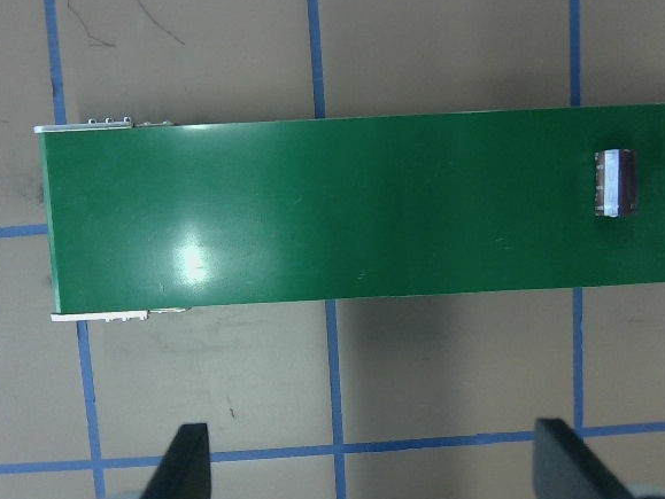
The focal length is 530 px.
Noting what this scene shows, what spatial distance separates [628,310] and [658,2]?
29.3cm

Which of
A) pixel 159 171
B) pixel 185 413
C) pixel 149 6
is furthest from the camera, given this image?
pixel 185 413

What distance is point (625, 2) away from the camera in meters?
0.493

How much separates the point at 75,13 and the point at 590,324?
573mm

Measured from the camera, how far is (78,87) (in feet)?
1.610

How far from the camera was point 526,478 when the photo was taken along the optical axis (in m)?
0.540

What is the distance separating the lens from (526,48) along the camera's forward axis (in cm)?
49.5

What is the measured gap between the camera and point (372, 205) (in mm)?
443

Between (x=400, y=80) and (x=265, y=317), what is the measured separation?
0.850 feet

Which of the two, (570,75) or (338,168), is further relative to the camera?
(570,75)

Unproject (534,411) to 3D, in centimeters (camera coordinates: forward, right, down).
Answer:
(53.3, 20.1, 16.1)

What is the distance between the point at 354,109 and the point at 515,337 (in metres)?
0.271

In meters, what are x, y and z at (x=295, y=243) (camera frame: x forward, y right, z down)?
(0.444, -0.031, -0.005)

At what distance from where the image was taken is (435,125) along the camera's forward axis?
436 millimetres

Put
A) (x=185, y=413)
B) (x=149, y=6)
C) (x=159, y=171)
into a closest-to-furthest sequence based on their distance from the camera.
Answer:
(x=159, y=171) → (x=149, y=6) → (x=185, y=413)

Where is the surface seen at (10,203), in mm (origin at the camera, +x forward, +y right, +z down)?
(501, -306, -44)

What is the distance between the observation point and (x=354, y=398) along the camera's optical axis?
52.8 cm

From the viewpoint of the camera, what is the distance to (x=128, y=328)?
516mm

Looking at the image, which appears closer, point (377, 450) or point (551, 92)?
point (551, 92)

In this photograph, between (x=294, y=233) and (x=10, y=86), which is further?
(x=10, y=86)

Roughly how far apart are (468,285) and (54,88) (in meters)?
0.417

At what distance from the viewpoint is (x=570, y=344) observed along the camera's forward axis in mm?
526

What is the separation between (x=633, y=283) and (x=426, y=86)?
270 millimetres
